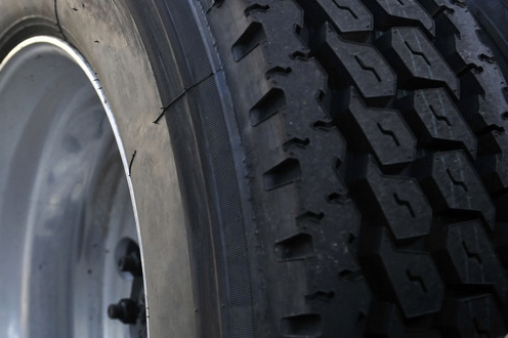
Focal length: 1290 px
**Depth comparison between the spot at pixel <360, 172> and the chrome wheel @ <45, 207>: which is farther?**
The more distant is the chrome wheel @ <45, 207>.

**Depth comparison between the spot at pixel <463, 99> and the spot at pixel <81, 238>: which is farther?**
The more distant is the spot at pixel <81, 238>.

**Straight-line distance, the chrome wheel @ <45, 207> to the spot at pixel <360, 172>? I need it in metres. No need to be exact.**
Estimated: 0.6 m.

**what is distance of the spot at pixel <189, 195> to the camera
I need it in metres. No need to be exact.**
I'd estimate 1.2 m.

**How far are the spot at pixel <81, 238> and the spot at pixel <189, 195> from each other? I need it in metres. No need to be exact.**
Close to 0.5 m.

